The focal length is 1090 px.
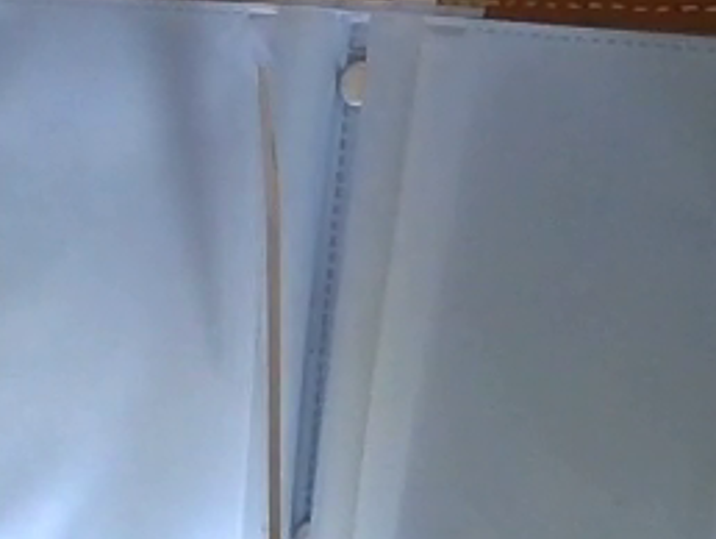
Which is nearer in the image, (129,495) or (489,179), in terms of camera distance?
(489,179)

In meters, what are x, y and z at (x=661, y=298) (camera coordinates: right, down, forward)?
(0.035, 0.003, 0.132)

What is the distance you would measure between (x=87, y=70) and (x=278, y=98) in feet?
0.092

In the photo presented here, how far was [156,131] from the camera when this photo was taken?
0.517 feet

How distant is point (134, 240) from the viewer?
0.527 feet

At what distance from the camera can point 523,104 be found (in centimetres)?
14.1

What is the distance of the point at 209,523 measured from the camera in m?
0.170

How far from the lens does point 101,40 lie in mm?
155

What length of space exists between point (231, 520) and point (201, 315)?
0.033 meters

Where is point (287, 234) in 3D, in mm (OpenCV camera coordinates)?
(-11, -5, 161)

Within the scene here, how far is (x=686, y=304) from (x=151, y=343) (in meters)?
0.077

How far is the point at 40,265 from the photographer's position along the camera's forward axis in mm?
161

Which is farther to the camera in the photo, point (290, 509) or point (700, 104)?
point (290, 509)

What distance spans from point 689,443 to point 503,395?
0.025 m

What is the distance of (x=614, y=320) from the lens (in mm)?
136

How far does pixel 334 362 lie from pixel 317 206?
0.075 feet

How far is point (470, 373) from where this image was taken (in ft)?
0.489

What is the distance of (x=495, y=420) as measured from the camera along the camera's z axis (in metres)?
0.147

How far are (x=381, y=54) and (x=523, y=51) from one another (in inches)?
0.86

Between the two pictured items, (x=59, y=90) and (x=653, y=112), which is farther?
(x=59, y=90)

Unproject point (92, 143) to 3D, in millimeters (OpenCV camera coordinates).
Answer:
(-39, -19, 157)
